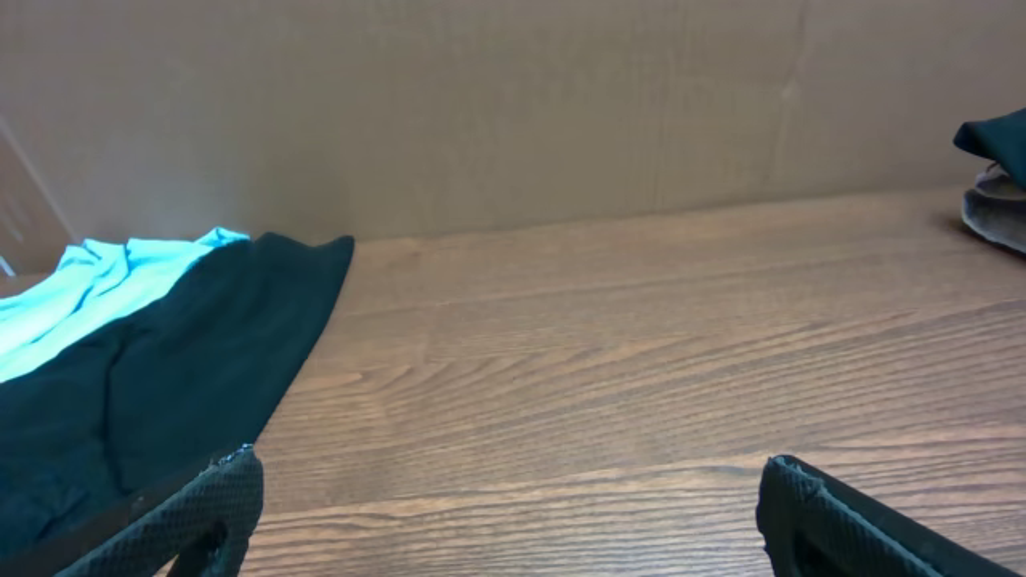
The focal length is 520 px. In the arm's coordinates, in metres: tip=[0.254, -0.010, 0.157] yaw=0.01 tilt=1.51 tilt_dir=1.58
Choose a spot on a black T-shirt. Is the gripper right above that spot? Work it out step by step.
Black T-shirt: pixel (161, 385)
Spot straight below the gripper: below the image
Offset right in the image ≈ -0.260 m
Offset up in the image ≈ 0.221 m
Image right, in the arm's axes = (cos(yaw), sin(yaw)) = (cos(0.01), sin(0.01)) = (1.000, 0.010)
Image up, in the arm's axes = (-sin(yaw), cos(yaw)) = (-0.010, 1.000)
Move = offset right × image right + offset up × image up = -0.260 × (1.000, 0.010) + 0.221 × (-0.010, 1.000) = (-0.262, 0.218) m
Goal = tip + move = (0.254, -0.010) + (-0.262, 0.218) = (-0.008, 0.208) m
Distance to move = √((-0.262)² + 0.218²) = 0.341 m
Lined up (within 0.02 m)? 0.341 ≥ 0.02, so no
